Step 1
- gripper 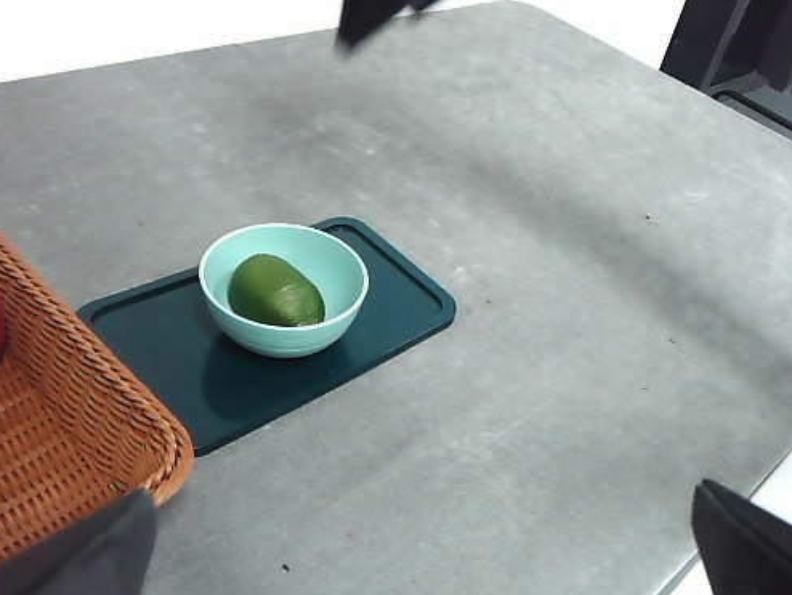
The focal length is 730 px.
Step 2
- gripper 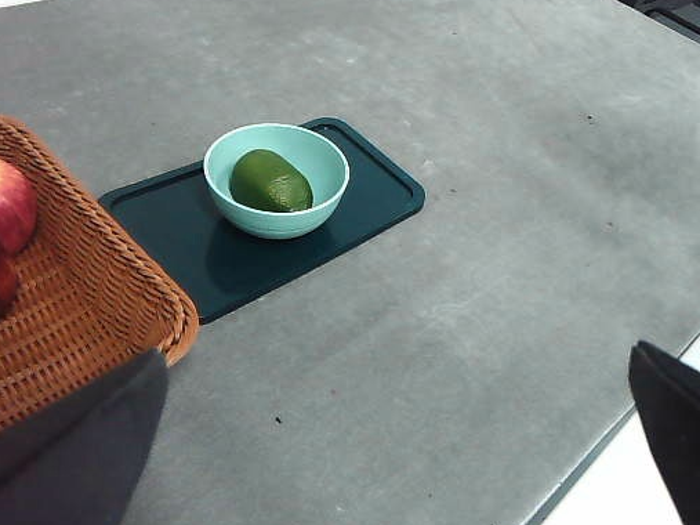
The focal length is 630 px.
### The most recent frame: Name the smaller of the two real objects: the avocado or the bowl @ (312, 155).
avocado

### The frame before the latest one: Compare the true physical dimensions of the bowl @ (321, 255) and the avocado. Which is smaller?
avocado

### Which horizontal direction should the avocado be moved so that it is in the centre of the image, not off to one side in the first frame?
right

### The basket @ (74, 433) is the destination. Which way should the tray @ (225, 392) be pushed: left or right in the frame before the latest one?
left

